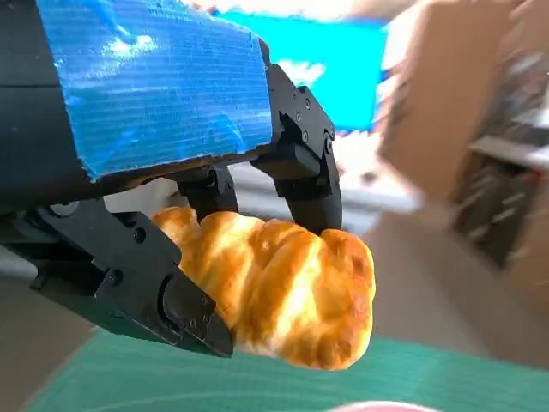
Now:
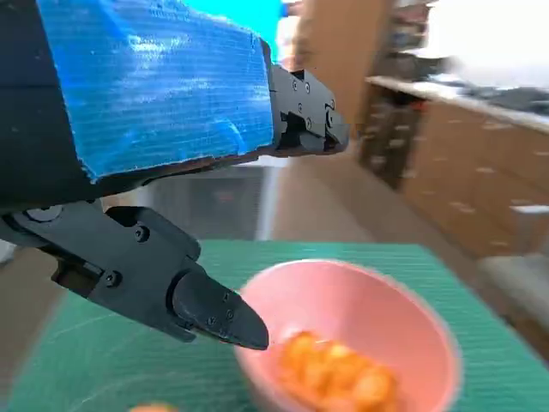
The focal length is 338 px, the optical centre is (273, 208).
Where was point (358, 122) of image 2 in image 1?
[454, 192]
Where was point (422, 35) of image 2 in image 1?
[540, 104]
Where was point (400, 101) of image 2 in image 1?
[508, 173]
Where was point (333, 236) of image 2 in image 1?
[414, 318]
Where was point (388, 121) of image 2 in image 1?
[491, 193]
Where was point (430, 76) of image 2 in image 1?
[545, 148]
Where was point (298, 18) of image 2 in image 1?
[396, 82]
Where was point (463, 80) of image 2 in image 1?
out of view
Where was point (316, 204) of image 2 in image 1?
[397, 277]
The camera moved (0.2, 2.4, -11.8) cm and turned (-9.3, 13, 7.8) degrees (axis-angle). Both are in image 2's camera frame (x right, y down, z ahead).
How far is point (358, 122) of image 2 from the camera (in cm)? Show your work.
Match in image 1: (454, 192)
Lens distortion: small
Corrected for the turn = (454, 192) rotated by (9.3, -13, -7.8) degrees = (361, 122)
Parallax in x = 361 - 358 = 3 px, too small to triangulate
Estimated depth ~ 311.5 cm
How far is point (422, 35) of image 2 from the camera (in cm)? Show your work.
Match in image 1: (540, 104)
Lens distortion: small
Corrected for the turn = (540, 104) rotated by (9.3, -13, -7.8) degrees = (428, 30)
Parallax in x = 428 - 422 = 6 px, too small to triangulate
Estimated depth ~ 271.6 cm
